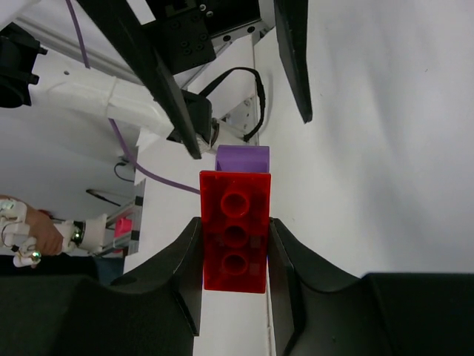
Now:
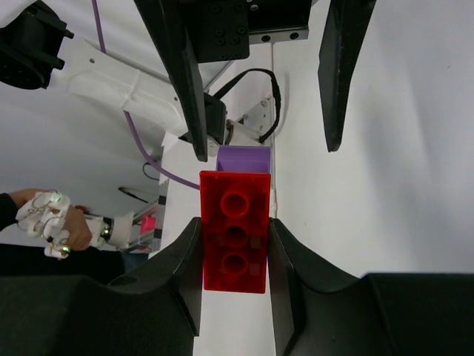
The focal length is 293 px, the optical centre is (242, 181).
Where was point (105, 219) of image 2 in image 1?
[75, 223]
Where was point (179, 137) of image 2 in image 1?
[167, 138]
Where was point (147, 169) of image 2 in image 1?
[118, 170]
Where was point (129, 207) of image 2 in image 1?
[100, 209]
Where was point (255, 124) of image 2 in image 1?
[238, 123]
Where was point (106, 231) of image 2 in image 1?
[77, 235]
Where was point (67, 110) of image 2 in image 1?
[32, 108]
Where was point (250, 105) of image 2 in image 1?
[233, 105]
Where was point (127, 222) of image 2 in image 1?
[100, 224]
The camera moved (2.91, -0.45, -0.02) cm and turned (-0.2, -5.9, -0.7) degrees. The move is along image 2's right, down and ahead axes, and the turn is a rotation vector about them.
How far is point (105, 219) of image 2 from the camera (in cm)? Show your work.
Same point in image 1: (75, 223)
Lens distortion: small
With the camera's turn undone = (75, 223) rotated by (0.2, 5.9, 0.7) degrees = (112, 218)
Shift in x = 112 - 105 = 7 px, too small to triangulate
Depth: about 111.3 cm
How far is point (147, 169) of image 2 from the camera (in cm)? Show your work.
Same point in image 1: (118, 170)
Lens distortion: small
With the camera's turn undone = (118, 170) rotated by (0.2, 5.9, 0.7) degrees = (152, 168)
Shift in x = 152 - 147 = 5 px, too small to triangulate
Depth: about 143.8 cm
